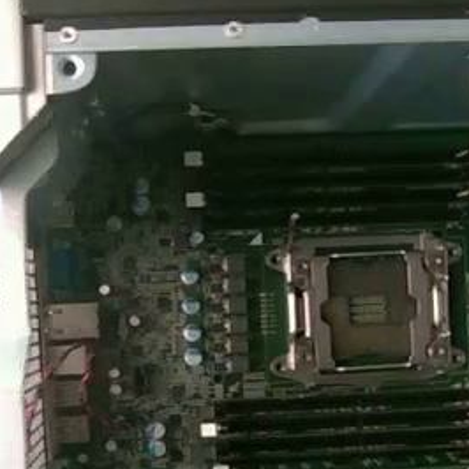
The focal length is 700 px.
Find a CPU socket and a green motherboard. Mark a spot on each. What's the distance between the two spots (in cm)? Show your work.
CPU socket: pixel (367, 297), depth ≈ 36.0 cm
Green motherboard: pixel (344, 353), depth ≈ 36.0 cm
Difference across the image ≈ 3.2 cm
Depth difference = 36.0 − 36.0 = 0.0 cm
Total distance = √(difference across the image² + depth difference²) = √(3.2² + 0.0²) = 3.2 cm
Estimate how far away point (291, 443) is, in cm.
35.9
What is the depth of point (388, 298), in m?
0.360
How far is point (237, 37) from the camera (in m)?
0.210
